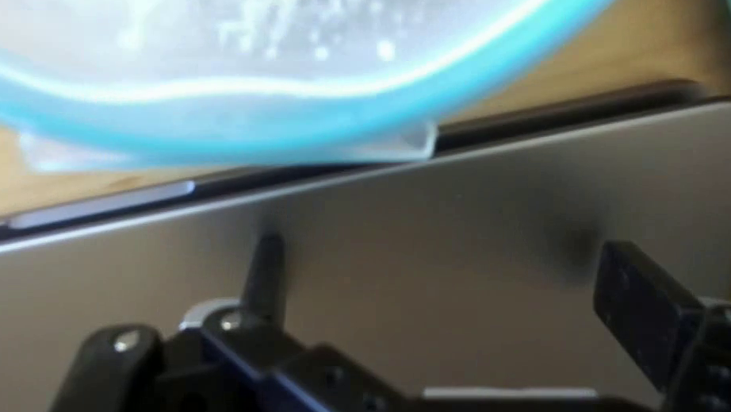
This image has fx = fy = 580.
Prompt: For this image, determine the depth of the point at x=518, y=213. Report lengths in inches. Answer in JSON.
Response: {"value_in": 6.7}

Prompt: Let me know the depth of the point at x=683, y=171. Report lengths in inches. Answer in JSON.
Response: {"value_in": 6.7}

Prompt: How far off is the point at x=561, y=301 from whoever took this picture? Report lengths in inches. Answer in JSON.
Response: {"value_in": 7.3}

